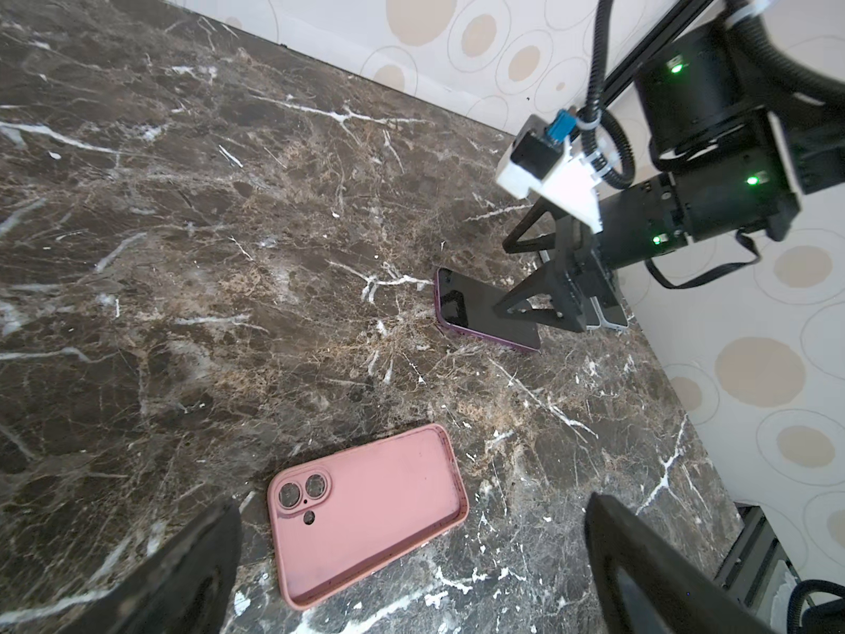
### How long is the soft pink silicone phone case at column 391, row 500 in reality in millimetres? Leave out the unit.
150

